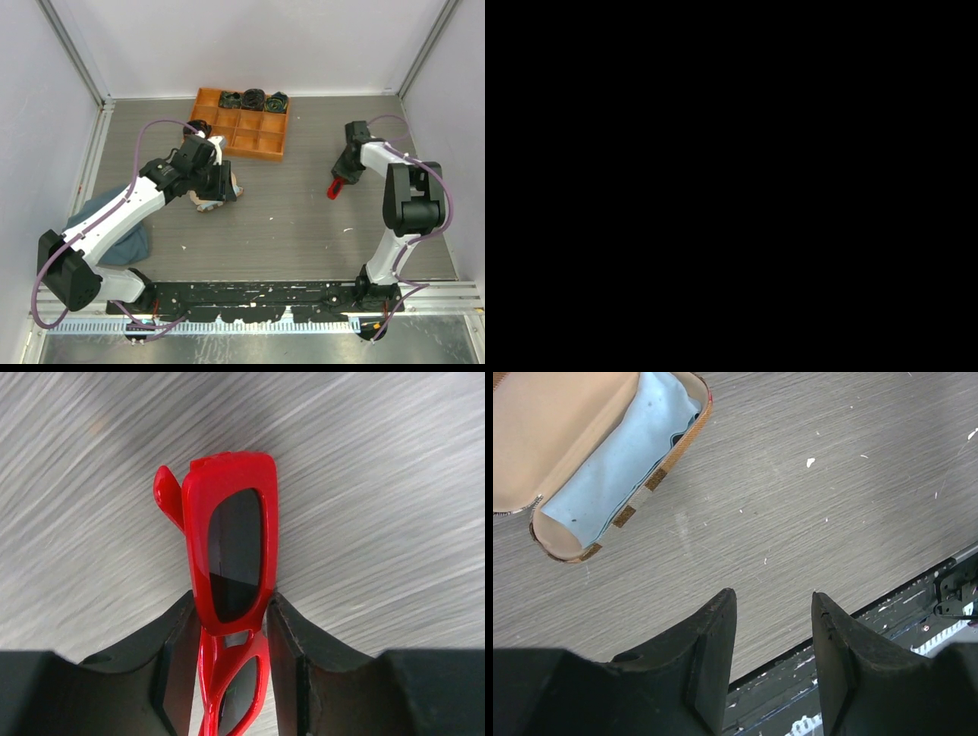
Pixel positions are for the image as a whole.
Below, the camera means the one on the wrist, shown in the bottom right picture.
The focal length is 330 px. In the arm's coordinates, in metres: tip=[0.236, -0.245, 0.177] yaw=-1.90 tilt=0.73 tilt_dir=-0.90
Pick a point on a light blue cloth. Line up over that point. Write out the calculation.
Light blue cloth: at (623, 455)
Spot straight below the gripper: (695, 531)
Gap right in the picture ≈ -0.052 m
Gap up in the picture ≈ 0.063 m
Picture right, in the arm's axes = (cos(yaw), sin(yaw)) = (cos(-1.90), sin(-1.90)) = (-0.323, -0.946)
Picture up, in the arm's axes = (-sin(yaw), cos(yaw)) = (0.946, -0.323)
Move = gap right · picture right + gap up · picture up = -0.052 · (-0.323, -0.946) + 0.063 · (0.946, -0.323) = (0.076, 0.029) m
Target = tip + move = (0.236, -0.245) + (0.076, 0.029) = (0.312, -0.216) m
Length of the move = √(0.076² + 0.029²) = 0.081 m
Lined up already (within 0.02 m)? 0.081 ≥ 0.02, so no
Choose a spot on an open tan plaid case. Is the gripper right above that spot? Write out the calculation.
Open tan plaid case: at (502, 448)
Spot straight below the gripper: (695, 531)
Gap right in the picture ≈ -0.119 m
Gap up in the picture ≈ 0.067 m
Picture right, in the arm's axes = (cos(yaw), sin(yaw)) = (cos(-1.90), sin(-1.90)) = (-0.323, -0.946)
Picture up, in the arm's axes = (-sin(yaw), cos(yaw)) = (0.946, -0.323)
Move = gap right · picture right + gap up · picture up = -0.119 · (-0.323, -0.946) + 0.067 · (0.946, -0.323) = (0.102, 0.091) m
Target = tip + move = (0.236, -0.245) + (0.102, 0.091) = (0.338, -0.154) m
Length of the move = √(0.102² + 0.091²) = 0.137 m
Lined up (within 0.02 m)? 0.137 ≥ 0.02, so no
